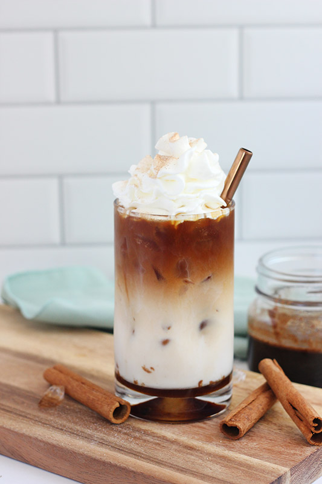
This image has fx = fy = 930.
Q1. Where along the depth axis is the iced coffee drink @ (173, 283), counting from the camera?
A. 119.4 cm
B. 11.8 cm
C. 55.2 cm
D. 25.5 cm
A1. C. 55.2 cm

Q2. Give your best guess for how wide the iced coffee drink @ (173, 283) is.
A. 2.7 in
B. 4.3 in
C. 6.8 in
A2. A. 2.7 in

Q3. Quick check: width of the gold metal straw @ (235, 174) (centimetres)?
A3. 0.8 cm.

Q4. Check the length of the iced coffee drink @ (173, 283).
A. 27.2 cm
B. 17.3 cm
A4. B. 17.3 cm

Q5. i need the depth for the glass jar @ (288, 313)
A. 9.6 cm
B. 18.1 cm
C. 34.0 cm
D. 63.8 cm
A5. D. 63.8 cm

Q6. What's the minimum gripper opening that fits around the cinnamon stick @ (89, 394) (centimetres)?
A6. 1.4 cm.

